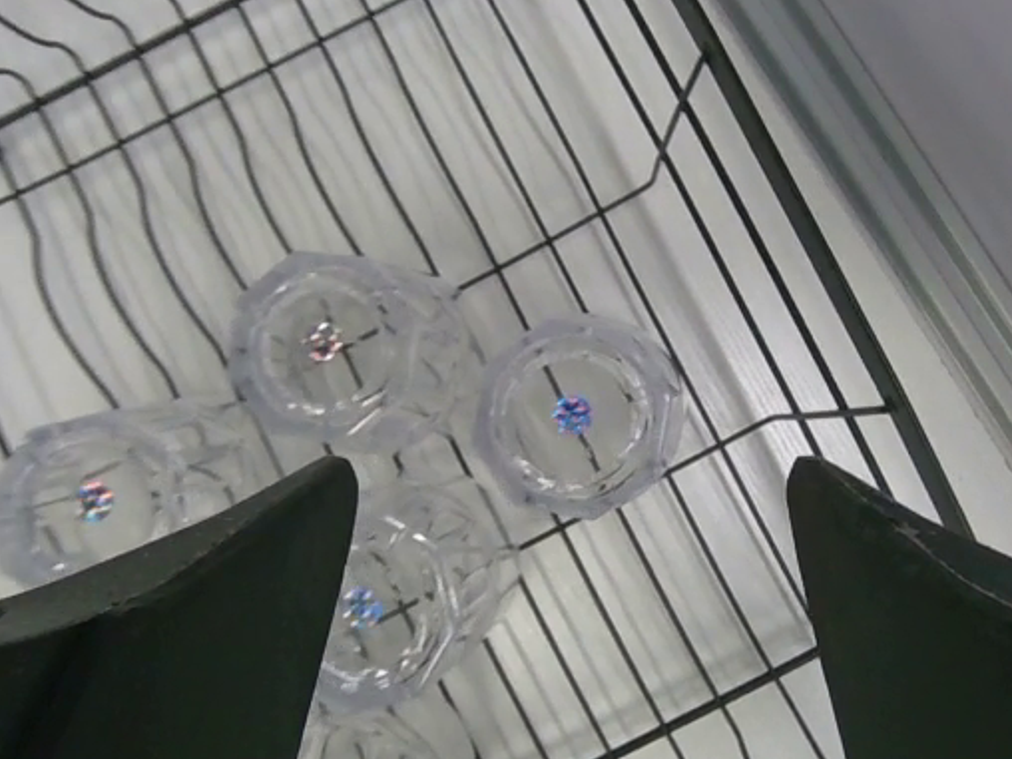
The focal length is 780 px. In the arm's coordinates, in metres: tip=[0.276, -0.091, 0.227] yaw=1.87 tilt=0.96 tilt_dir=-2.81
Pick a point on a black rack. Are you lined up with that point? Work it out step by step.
Black rack: at (216, 124)
Going straight down, the gripper lands at: (591, 456)
Error right in the image ≈ -0.185 m
Error up in the image ≈ 0.156 m
Image right, in the arm's axes = (cos(yaw), sin(yaw)) = (cos(1.87), sin(1.87)) = (-0.295, 0.956)
Image up, in the arm's axes = (-sin(yaw), cos(yaw)) = (-0.956, -0.295)
Move = error right × image right + error up × image up = -0.185 × (-0.295, 0.956) + 0.156 × (-0.956, -0.295) = (-0.095, -0.223) m
New position = tip + move = (0.276, -0.091) + (-0.095, -0.223) = (0.181, -0.314) m
Distance to move = √((-0.095)² + (-0.223)²) = 0.242 m
Lined up (within 0.02 m)? 0.242 ≥ 0.02, so no
